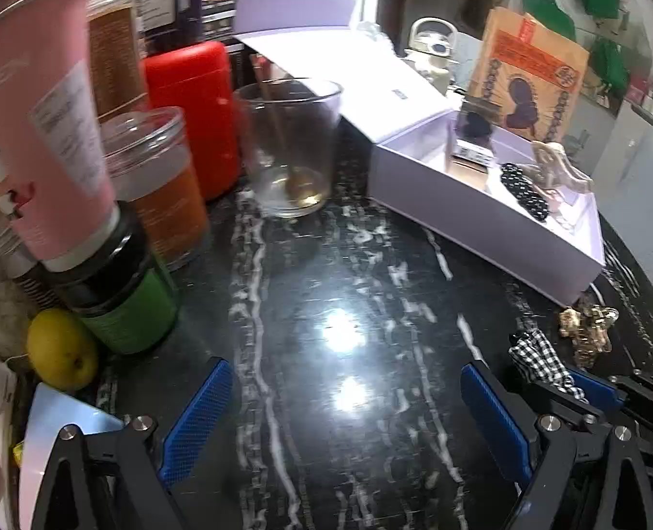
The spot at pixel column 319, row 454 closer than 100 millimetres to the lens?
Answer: Nope
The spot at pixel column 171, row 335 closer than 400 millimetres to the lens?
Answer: Yep
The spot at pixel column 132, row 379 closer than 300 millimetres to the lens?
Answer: Yep
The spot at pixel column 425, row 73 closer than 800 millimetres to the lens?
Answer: Yep
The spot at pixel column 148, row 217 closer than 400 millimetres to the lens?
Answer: Yep
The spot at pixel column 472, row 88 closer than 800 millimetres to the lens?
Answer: Yep
